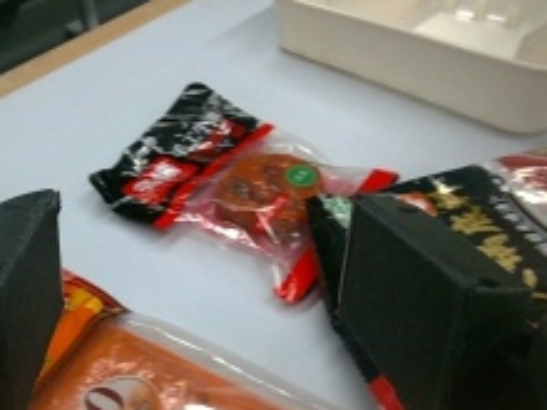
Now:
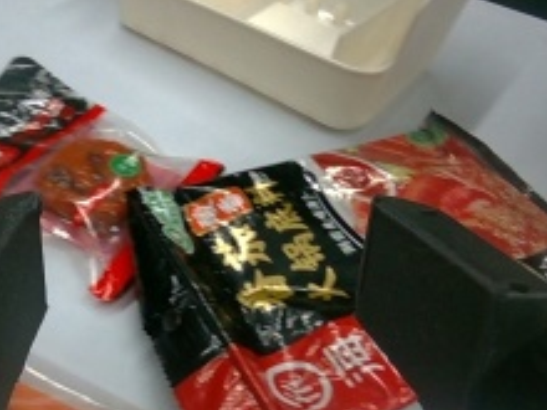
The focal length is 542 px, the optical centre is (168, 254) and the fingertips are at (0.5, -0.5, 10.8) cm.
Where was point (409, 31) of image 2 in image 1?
out of view
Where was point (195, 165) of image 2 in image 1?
[368, 174]
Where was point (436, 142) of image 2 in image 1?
out of view
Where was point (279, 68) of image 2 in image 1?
[450, 75]
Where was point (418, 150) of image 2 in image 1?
out of view
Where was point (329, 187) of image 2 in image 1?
[520, 189]
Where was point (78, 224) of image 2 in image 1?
[259, 232]
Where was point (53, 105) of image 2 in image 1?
[224, 125]
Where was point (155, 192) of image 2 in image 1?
[335, 199]
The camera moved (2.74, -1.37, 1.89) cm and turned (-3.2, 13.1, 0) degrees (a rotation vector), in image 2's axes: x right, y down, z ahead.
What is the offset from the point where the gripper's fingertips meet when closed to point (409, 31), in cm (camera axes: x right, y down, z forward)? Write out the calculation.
Same point in image 1: out of view, so can't triangulate
Depth ~ 29.1 cm
Right of the camera = (x - centre x) * depth / focal length = (409 - 168) * 29.1 / 542 = 12.9 cm
Down from the camera = (y - centre y) * depth / focal length = (31 - 254) * 29.1 / 542 = -12.0 cm
From the fingertips = (right, down, depth) - fingertips = (12.9, -12.0, 29.1) - (0.5, -0.5, 10.8) = (12.4, -11.5, 18.3) cm
Is that point where the fingertips would close? no
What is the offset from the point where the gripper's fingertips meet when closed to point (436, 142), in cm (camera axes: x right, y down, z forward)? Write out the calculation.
Same point in image 1: out of view, so can't triangulate
Depth ~ 29.1 cm
Right of the camera = (x - centre x) * depth / focal length = (436 - 168) * 29.1 / 542 = 14.4 cm
Down from the camera = (y - centre y) * depth / focal length = (142 - 254) * 29.1 / 542 = -6.0 cm
From the fingertips = (right, down, depth) - fingertips = (14.4, -6.0, 29.1) - (0.5, -0.5, 10.8) = (13.9, -5.5, 18.3) cm
Is that point where the fingertips would close? no
